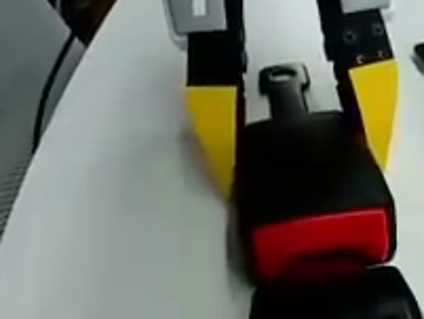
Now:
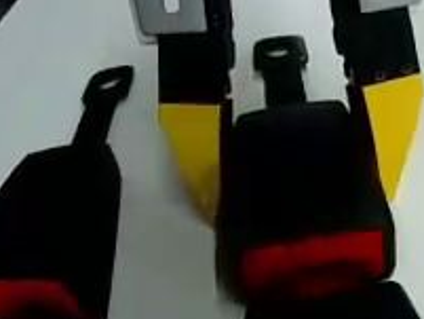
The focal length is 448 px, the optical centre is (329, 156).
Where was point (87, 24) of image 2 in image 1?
hidden
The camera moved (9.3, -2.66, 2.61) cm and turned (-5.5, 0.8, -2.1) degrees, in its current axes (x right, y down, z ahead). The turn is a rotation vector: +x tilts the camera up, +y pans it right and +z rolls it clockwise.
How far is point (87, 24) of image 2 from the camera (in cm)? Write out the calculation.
Same point in image 1: hidden, so can't triangulate
Estimated depth ≈ 29.4 cm
